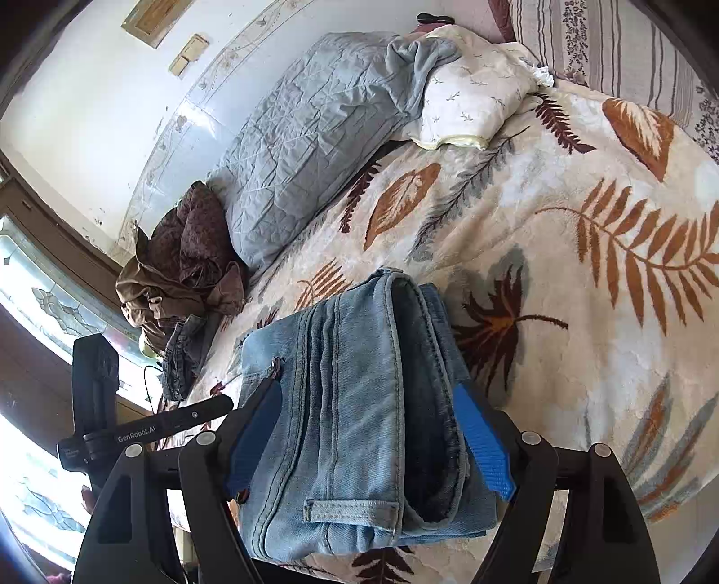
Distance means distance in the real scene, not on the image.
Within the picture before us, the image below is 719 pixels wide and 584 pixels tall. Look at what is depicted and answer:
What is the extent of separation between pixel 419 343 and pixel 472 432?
90 mm

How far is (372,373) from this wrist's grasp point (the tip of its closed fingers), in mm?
21

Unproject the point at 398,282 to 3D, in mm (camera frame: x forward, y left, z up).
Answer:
(189, -23, 18)

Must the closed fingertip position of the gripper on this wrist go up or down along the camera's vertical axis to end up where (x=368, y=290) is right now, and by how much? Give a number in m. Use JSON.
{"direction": "up", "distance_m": 0.048}

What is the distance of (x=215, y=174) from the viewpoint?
597 mm

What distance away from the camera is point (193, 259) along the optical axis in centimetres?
57.7

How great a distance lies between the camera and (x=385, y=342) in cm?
15.6

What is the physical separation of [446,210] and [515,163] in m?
0.104

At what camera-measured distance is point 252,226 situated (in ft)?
1.723

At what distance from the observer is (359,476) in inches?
4.46

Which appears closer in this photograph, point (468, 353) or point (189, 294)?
point (468, 353)

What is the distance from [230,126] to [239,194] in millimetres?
445

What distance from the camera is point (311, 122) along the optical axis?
41.2 centimetres

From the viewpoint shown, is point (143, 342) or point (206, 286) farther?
point (143, 342)

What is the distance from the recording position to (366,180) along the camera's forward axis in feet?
1.572

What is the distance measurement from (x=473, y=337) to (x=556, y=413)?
8.5cm

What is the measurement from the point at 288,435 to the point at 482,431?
121mm

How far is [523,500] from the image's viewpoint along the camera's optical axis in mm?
47

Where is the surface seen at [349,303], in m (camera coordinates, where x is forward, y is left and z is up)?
(0.181, 0.010, 0.003)

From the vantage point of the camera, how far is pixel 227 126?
0.719m

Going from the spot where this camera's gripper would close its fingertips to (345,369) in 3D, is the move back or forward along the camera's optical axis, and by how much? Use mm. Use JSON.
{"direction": "forward", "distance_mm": 31}

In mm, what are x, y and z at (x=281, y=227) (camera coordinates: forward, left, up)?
(534, 171, 168)

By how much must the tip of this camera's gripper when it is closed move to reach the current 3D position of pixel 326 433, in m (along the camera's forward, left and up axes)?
(0.013, 0.022, -0.033)

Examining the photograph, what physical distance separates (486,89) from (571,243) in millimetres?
285

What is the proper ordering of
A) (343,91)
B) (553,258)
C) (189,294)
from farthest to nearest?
1. (189,294)
2. (343,91)
3. (553,258)

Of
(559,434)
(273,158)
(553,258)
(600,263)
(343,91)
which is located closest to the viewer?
(559,434)

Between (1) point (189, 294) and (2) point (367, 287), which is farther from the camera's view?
(1) point (189, 294)
